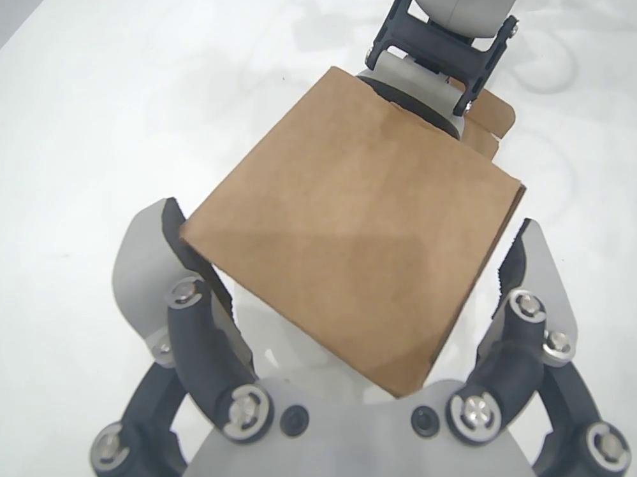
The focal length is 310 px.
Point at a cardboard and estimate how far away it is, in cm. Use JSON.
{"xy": [364, 223], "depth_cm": 10.2}
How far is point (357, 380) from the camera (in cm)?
15.0
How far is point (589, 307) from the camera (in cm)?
17.3
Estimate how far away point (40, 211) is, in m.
0.162
